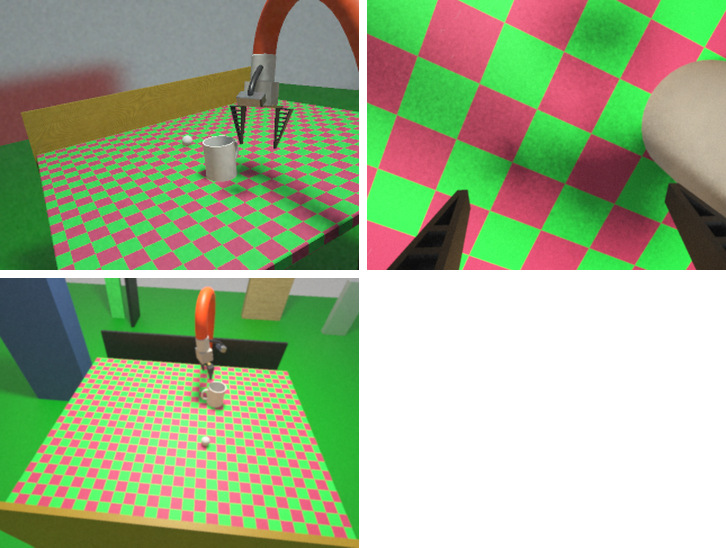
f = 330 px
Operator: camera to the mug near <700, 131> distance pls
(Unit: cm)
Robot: 16.7
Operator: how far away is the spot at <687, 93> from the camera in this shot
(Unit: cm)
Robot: 19.5
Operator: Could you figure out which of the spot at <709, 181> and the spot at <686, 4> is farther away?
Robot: spot at <686, 4>
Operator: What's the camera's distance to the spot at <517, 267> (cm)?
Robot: 27.0
